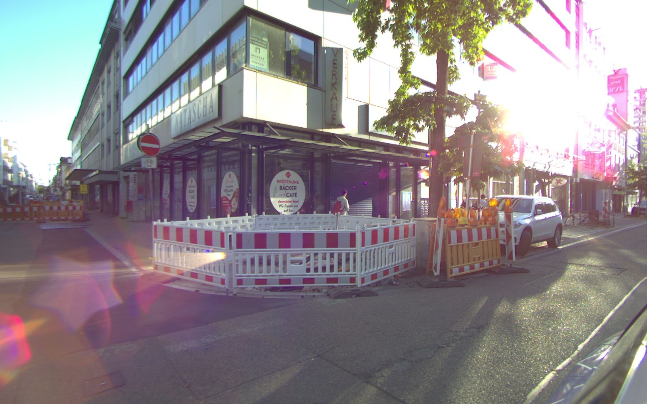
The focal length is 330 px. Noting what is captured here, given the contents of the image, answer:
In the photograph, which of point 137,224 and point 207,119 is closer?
point 207,119

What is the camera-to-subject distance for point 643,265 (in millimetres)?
7840

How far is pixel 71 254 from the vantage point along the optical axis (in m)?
9.44

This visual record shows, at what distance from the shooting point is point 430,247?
278 inches

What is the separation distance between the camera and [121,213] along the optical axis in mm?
23898

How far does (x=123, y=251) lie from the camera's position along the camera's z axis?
9783 mm

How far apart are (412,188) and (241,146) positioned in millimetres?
8686

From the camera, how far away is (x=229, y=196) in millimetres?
11065

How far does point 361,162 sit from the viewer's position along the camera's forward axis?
13.2 m

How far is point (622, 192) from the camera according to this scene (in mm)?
46236

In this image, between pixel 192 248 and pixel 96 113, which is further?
pixel 96 113

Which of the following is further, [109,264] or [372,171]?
[372,171]

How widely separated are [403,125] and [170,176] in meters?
11.9

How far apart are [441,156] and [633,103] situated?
61017mm

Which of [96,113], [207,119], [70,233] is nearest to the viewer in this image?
[207,119]

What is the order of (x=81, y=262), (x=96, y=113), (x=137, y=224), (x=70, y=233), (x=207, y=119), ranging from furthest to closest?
(x=96, y=113) → (x=137, y=224) → (x=70, y=233) → (x=207, y=119) → (x=81, y=262)

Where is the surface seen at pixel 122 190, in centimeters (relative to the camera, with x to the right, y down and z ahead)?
(-1408, -55, 2390)

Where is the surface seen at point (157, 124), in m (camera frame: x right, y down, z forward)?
(-7.95, -3.50, 16.43)

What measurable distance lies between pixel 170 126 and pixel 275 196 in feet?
23.5

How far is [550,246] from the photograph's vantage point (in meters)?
11.4

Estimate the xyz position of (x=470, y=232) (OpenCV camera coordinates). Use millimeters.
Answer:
(3118, 680, 6892)

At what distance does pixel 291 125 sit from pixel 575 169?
1193 inches

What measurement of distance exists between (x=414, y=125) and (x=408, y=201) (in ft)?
19.9
